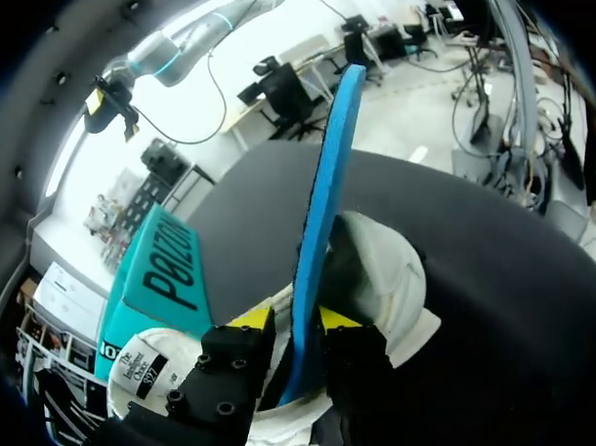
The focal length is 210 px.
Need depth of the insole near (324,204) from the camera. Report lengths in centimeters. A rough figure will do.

8 centimeters, roughly.

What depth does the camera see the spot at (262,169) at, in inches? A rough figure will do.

It's about 21 inches away.

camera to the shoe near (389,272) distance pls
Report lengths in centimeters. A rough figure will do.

The camera is 10 centimeters from the shoe near (389,272).

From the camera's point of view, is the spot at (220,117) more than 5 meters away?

no

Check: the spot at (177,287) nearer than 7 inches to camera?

no

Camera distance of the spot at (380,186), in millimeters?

258 millimeters or so.

